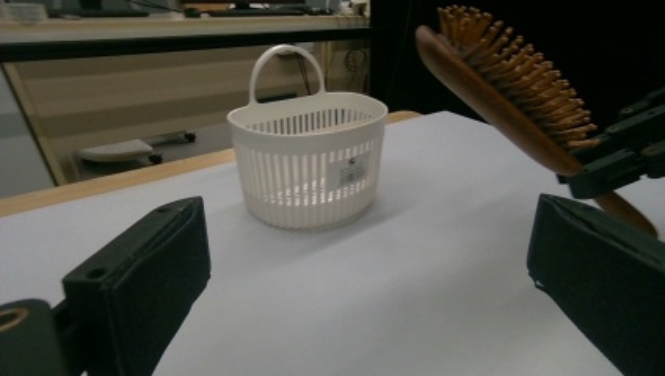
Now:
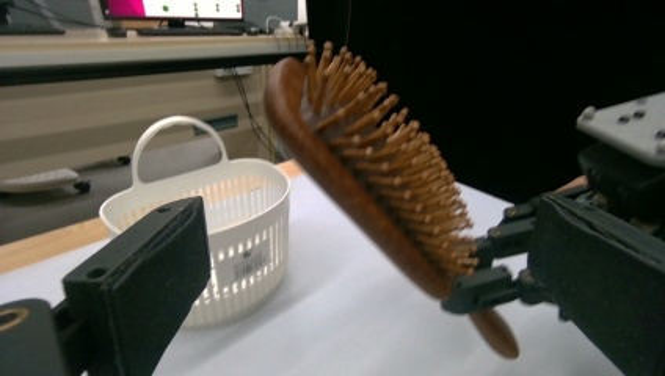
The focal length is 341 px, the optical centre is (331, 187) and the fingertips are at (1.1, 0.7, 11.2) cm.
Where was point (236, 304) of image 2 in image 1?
[337, 211]
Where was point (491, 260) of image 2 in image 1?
[612, 151]
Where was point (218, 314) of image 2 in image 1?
[321, 218]
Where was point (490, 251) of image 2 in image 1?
[609, 144]
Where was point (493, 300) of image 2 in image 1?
[620, 177]
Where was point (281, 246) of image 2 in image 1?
[375, 167]
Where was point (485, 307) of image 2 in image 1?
[611, 189]
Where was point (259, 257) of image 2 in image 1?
[360, 168]
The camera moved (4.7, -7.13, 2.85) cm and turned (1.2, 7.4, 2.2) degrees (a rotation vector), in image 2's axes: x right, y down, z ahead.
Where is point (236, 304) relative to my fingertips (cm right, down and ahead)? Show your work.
Same point in image 1: (337, 211)
Lens distortion: small
Without the rotation = (337, 211) rotated by (-1.2, -7.4, -2.2) degrees = (294, 219)
Parallax in y = 219 − 304 = -85 px
Pixels from centre = 219 − 187 = 32 px
Depth = (focal length × move down − pixels from centre × move ahead) ÷ parallax = (341 × (-7.13) − 32 × 2.85) ÷ (-85) = (-2431.33 − 91.2) ÷ (-85) = -2522.53 ÷ (-85) = 29.7 cm
Right of the camera ≈ -8.4 cm
Down from the camera ≈ 10.3 cm
Offset = (right, down, depth) − fingertips = (-8.4, 10.3, 29.7) − (1.1, 0.7, 11.2) = (-9.5, 9.6, 18.5) cm
Between the fingers? no
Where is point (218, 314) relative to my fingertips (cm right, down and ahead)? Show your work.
Same point in image 1: (321, 218)
Lens distortion: small
Without the rotation = (321, 218) rotated by (-1.2, -7.4, -2.2) degrees = (278, 227)
Parallax in y = 227 − 314 = -87 px
Pixels from centre = 227 − 187 = 40 px
Depth = (focal length × move down − pixels from centre × move ahead) ÷ parallax = (341 × (-7.13) − 40 × 2.85) ÷ (-87) = (-2431.33 − 114) ÷ (-87) = -2545.33 ÷ (-87) = 29.3 cm
Right of the camera ≈ -9.8 cm
Down from the camera ≈ 11.0 cm
Offset = (right, down, depth) − fingertips = (-9.8, 11.0, 29.3) − (1.1, 0.7, 11.2) = (-10.9, 10.3, 18.1) cm
Between the fingers? no
